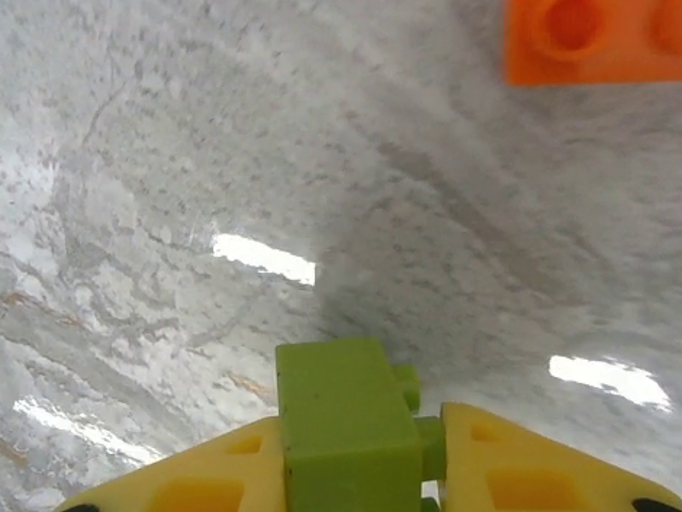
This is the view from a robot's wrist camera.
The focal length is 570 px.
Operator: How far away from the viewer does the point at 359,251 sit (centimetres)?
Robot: 11.0 cm
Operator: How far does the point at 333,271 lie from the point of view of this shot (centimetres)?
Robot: 11.3 cm
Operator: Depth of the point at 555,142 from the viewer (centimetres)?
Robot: 9.6 cm
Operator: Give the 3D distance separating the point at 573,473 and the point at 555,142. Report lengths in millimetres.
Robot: 54 mm
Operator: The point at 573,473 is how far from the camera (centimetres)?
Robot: 6.9 cm
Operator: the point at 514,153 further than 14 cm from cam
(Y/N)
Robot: N
